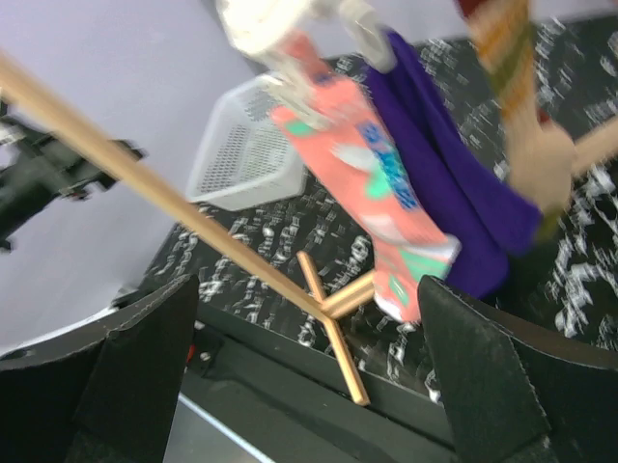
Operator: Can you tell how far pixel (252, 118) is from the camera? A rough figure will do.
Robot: 0.98 meters
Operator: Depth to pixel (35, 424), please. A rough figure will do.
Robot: 0.06 meters
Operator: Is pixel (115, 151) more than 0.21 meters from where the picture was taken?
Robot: Yes
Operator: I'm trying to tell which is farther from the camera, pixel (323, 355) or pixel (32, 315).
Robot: Pixel (32, 315)
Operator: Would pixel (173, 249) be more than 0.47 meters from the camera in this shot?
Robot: Yes
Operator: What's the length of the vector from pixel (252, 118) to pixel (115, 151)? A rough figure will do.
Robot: 0.73 meters
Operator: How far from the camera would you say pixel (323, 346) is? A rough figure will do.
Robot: 0.58 meters
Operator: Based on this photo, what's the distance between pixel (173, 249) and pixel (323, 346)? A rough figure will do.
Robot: 0.50 meters
